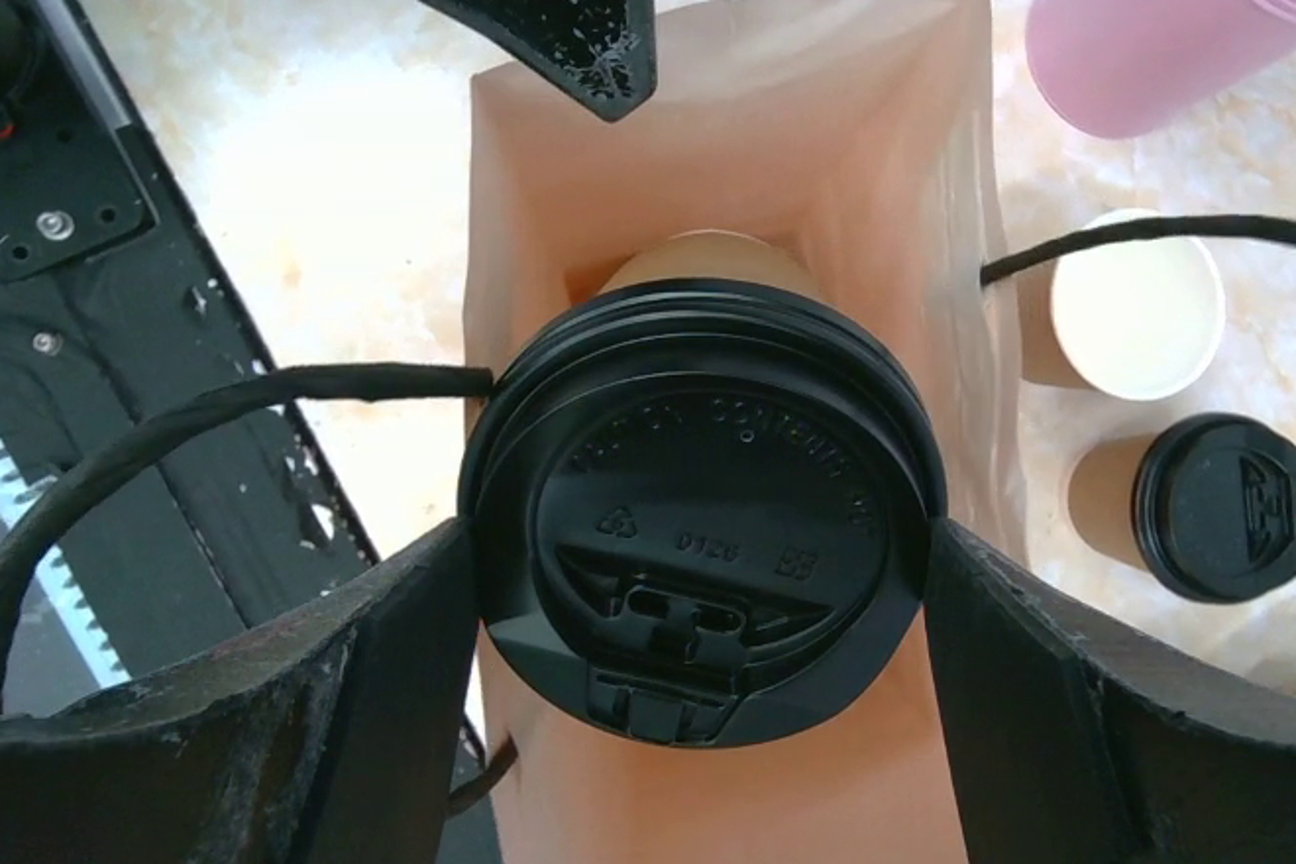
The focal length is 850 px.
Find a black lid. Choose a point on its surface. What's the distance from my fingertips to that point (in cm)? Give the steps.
Where the fingertips would meet: pixel (706, 535), depth ≈ 14.9 cm
Black lid: pixel (1228, 499), depth ≈ 38.5 cm
Ahead = object depth - fingertip depth = 38.5 - 14.9 = 23.6 cm
Right of the fingertips ≈ 23.2 cm
Down from the fingertips ≈ 1.7 cm
Total distance = sqrt(ahead^2 + right^2 + down^2) = sqrt(23.6^2 + 23.2^2 + 1.7^2) = 33.1 cm
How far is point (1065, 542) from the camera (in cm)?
47.9
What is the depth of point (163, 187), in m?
0.401
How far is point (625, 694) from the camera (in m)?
0.148
